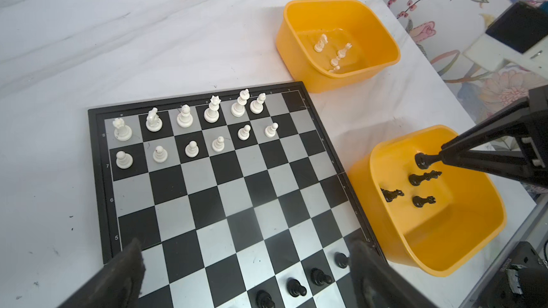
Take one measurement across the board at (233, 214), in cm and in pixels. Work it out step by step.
Actual span ≈ 32.2 cm
Edges: (100, 230), (357, 200)
Apparent span = √((357 − 100)² + (230 − 200)²) = 259 px
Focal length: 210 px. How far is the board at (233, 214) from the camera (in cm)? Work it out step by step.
Distance = focal length × actual span / apparent span = 210 × 32.2 / 259 = 26.1 cm
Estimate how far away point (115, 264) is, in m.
0.078
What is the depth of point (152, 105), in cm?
27.7
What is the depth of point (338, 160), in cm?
33.1
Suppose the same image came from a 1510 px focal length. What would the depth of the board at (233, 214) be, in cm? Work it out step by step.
Distance = focal length × actual span / apparent span = 1510 × 32.2 / 259 = 187.7 cm
